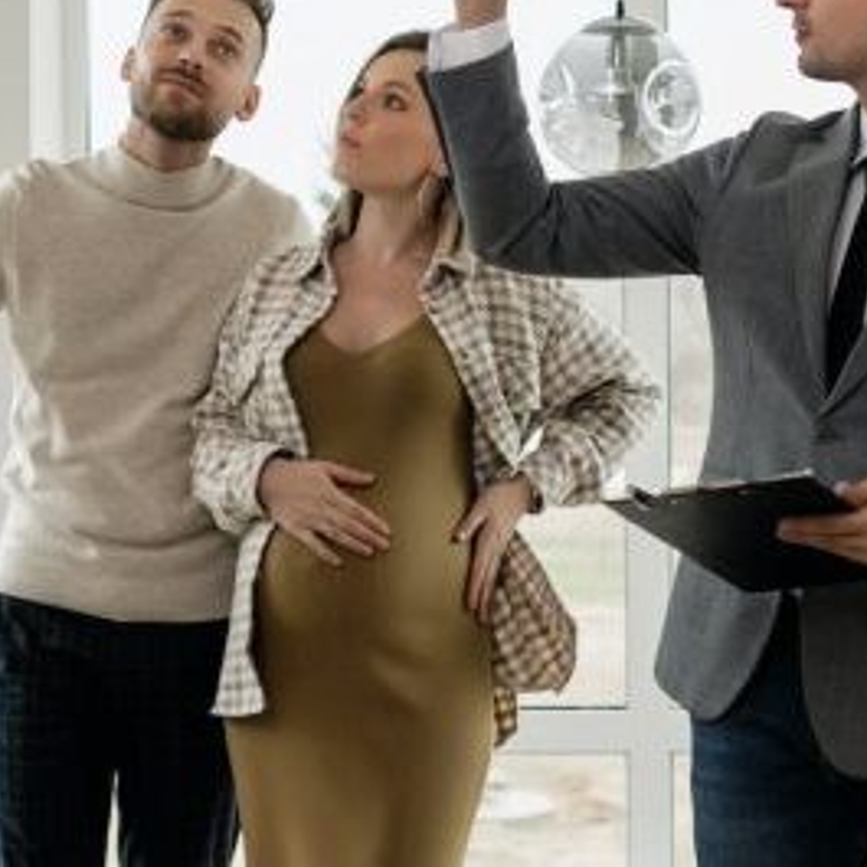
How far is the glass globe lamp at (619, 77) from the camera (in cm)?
222.3
